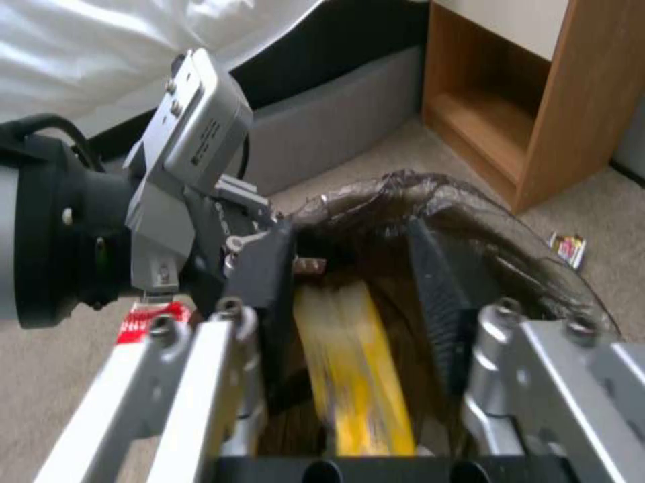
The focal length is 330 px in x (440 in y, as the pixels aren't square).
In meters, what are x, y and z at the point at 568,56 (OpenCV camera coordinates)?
(0.470, -0.269, 0.614)

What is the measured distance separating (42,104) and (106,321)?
385 millimetres

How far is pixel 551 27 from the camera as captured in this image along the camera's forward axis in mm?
583

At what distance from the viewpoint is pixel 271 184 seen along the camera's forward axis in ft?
3.032

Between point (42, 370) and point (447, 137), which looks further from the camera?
point (447, 137)

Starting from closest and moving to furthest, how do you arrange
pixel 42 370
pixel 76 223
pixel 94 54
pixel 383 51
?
pixel 76 223
pixel 94 54
pixel 42 370
pixel 383 51

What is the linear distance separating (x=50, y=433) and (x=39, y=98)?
0.492m

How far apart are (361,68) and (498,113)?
426 millimetres

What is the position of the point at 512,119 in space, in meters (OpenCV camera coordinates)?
(0.554, -0.270, 0.938)

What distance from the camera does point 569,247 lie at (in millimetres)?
695

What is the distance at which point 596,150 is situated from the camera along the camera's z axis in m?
0.816

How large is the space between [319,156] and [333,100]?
127 millimetres

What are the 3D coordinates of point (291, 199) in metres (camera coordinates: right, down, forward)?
(-0.091, -0.095, 0.948)

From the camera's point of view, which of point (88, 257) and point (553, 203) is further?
point (553, 203)

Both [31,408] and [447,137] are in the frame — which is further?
[447,137]

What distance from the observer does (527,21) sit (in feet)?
2.031

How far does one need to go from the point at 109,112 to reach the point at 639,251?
45.23 inches

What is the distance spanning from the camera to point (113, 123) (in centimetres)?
68.0

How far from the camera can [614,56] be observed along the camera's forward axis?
2.174ft

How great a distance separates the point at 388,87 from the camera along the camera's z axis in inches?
38.08

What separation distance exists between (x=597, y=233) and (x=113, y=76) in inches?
42.44

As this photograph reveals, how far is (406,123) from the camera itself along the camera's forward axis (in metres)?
1.085

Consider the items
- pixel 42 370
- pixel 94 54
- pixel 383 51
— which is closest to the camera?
pixel 94 54
